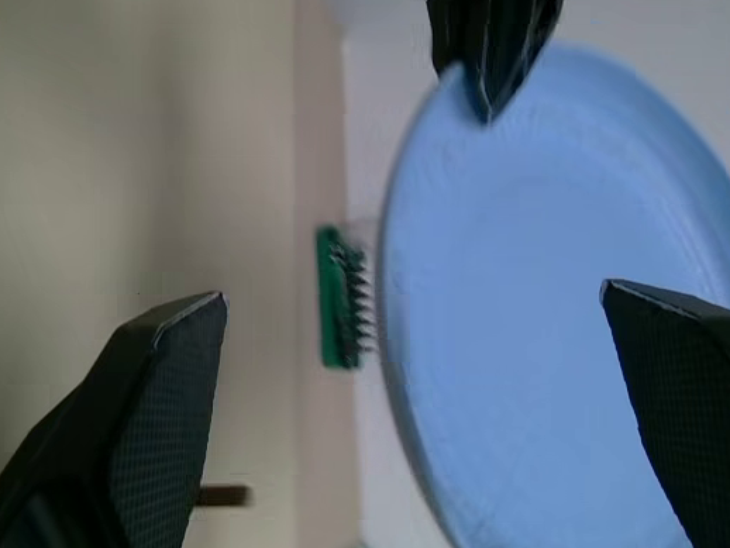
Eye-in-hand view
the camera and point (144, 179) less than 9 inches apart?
Nope
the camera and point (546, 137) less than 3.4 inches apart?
Nope
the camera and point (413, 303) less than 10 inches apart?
Yep
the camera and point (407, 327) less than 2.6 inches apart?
Nope
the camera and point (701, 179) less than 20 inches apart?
Yep
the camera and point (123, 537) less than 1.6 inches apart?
Nope
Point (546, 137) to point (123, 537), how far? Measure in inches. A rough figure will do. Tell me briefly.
The 3D distance between point (546, 137) and point (123, 537) comes to 7 inches.
